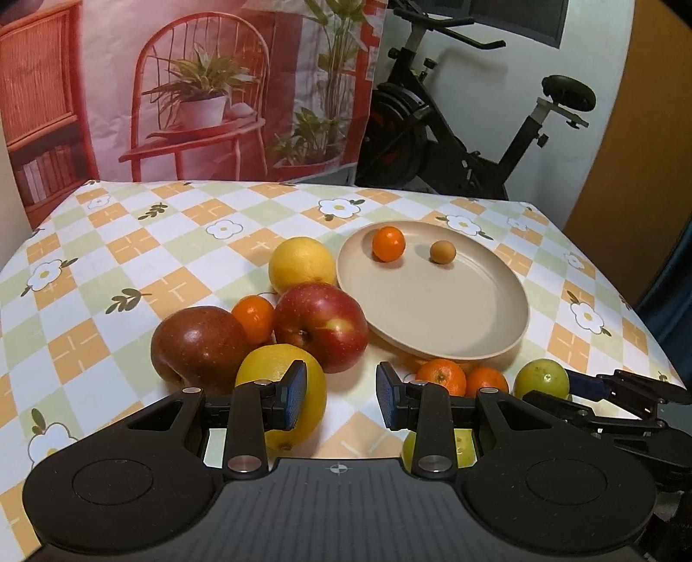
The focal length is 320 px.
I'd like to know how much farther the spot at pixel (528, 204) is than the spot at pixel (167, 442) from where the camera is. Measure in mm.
Approx. 516 millimetres.
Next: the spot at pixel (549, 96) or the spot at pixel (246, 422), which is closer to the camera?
The spot at pixel (246, 422).
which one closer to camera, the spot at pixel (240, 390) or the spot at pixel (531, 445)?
The spot at pixel (531, 445).
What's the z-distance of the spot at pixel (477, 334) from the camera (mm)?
Approx. 279 millimetres.
